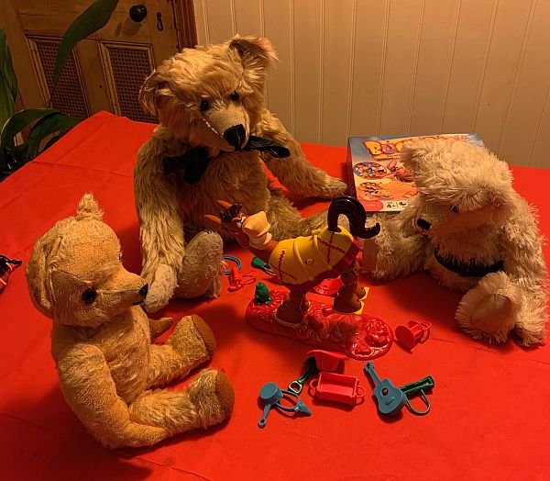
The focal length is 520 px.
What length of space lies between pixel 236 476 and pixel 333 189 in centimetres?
69

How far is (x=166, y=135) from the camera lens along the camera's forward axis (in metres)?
0.98

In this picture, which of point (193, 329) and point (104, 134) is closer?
point (193, 329)

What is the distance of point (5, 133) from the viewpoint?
4.87ft

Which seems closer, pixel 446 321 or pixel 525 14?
pixel 446 321

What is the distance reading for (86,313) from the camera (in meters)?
0.63

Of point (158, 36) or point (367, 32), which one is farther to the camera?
point (158, 36)

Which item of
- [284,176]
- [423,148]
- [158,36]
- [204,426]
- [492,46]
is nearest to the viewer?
[204,426]

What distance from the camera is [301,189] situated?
117 centimetres

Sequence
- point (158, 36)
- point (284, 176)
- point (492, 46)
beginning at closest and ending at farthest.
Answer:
point (284, 176)
point (492, 46)
point (158, 36)

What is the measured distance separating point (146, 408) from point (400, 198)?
25.7 inches

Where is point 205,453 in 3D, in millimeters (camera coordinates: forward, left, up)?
(703, 94, -291)

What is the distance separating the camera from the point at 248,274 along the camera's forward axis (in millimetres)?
1004

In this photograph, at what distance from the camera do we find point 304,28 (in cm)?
146

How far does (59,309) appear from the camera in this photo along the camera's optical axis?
0.62 meters

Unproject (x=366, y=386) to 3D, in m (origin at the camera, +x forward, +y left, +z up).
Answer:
(0.78, -0.14, -0.22)

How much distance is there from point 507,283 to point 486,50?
0.88 meters

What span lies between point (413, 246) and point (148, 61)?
1.26m

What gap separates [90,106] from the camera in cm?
195

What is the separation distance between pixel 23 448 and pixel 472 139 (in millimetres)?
1072

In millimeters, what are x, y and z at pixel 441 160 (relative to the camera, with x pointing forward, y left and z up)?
(818, -264, 127)

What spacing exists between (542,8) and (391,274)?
35.2 inches

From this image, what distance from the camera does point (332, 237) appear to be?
724 mm
